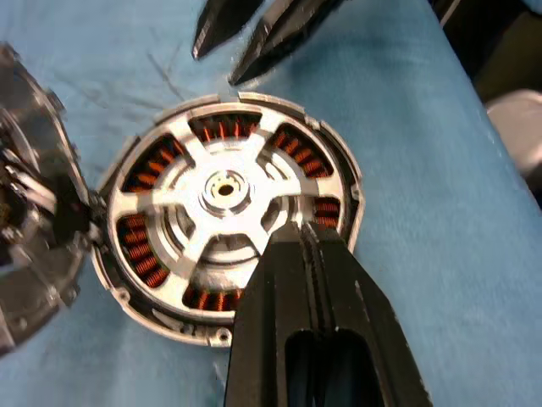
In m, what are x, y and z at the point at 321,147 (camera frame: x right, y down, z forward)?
(0.018, -0.022, 0.122)

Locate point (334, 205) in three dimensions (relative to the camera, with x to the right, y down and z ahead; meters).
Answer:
(0.022, 0.000, 0.116)

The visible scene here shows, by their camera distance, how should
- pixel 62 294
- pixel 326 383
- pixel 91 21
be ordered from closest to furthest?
pixel 326 383
pixel 62 294
pixel 91 21

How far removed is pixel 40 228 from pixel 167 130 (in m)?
0.057

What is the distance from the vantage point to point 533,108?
297 millimetres

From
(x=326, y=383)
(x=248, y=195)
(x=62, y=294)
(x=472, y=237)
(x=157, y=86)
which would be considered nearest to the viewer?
(x=326, y=383)

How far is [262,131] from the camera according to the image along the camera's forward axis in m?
0.126

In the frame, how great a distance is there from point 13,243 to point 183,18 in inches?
7.47

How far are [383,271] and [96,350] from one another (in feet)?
0.378

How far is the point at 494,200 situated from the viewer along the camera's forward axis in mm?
149

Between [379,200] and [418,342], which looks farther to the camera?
[379,200]

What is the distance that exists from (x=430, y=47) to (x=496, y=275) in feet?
0.464

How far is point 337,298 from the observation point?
0.064 m

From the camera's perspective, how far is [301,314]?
6.1 cm

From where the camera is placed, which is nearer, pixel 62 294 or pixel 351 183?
pixel 62 294

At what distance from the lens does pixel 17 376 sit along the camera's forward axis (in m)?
0.120

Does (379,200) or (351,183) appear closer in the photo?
(351,183)

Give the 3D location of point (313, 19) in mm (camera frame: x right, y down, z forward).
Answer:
(20, -88, 153)

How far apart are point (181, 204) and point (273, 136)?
0.043m

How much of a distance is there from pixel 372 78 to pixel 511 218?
0.331 ft

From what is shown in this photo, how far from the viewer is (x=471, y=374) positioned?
0.115 meters

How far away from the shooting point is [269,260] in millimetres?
74

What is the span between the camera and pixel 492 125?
0.175 meters
